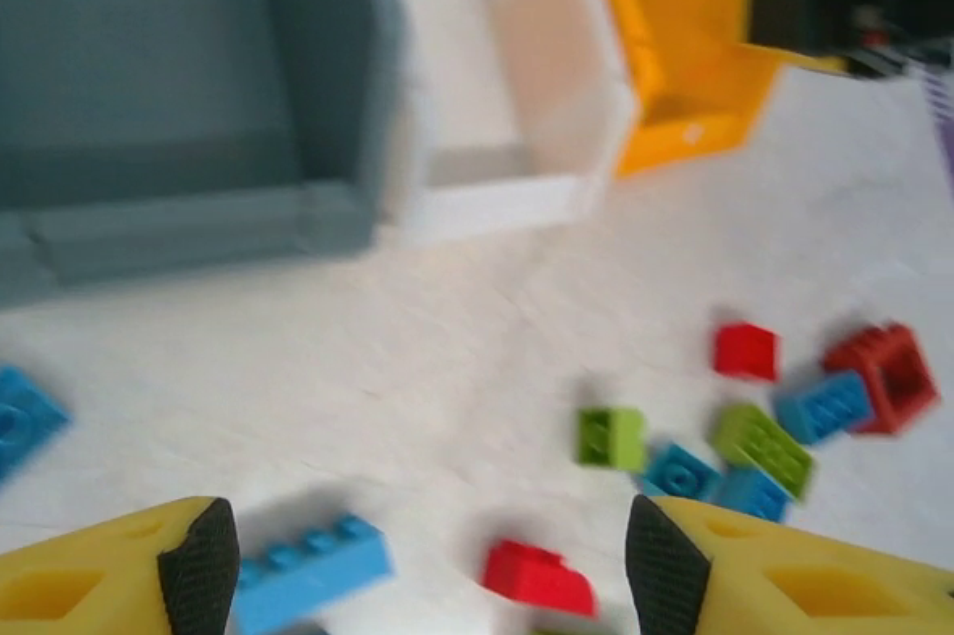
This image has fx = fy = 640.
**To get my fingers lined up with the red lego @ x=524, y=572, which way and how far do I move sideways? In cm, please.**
Right by 4.4 cm

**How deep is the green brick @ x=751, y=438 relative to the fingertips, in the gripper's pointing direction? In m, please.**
Roughly 0.231 m

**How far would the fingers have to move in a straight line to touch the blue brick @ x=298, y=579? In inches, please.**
Roughly 7.0 in

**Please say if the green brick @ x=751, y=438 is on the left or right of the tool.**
Right

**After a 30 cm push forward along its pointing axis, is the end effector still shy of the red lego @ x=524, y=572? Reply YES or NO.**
NO

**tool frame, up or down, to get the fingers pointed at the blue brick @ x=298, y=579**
Down

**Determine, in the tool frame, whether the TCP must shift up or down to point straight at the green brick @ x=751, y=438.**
Down

